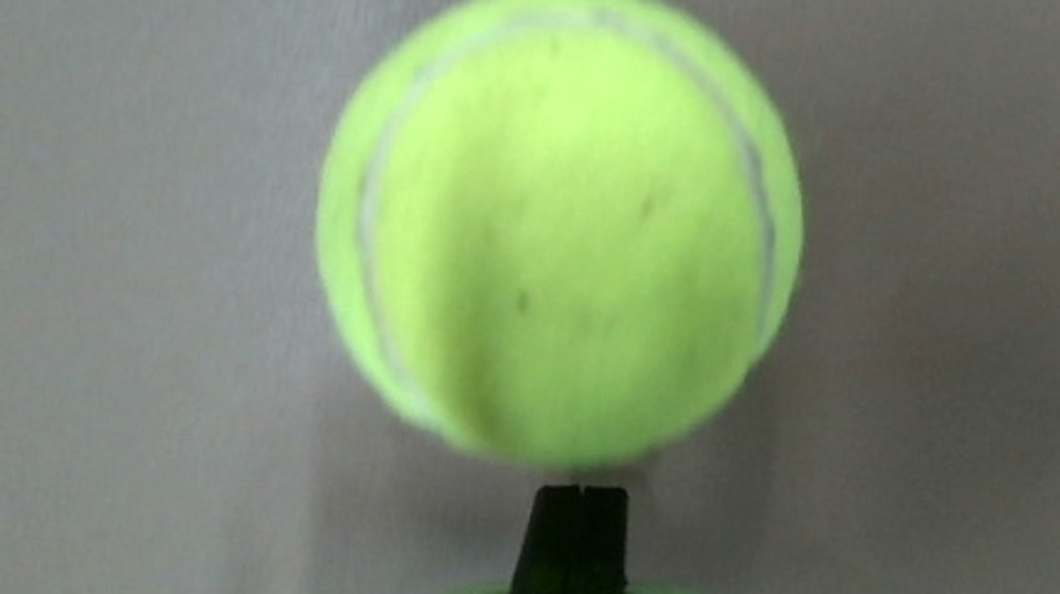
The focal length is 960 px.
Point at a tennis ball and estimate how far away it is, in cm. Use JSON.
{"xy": [563, 188], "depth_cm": 10.8}
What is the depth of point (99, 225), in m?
0.156
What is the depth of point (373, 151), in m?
0.115
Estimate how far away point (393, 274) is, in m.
0.112
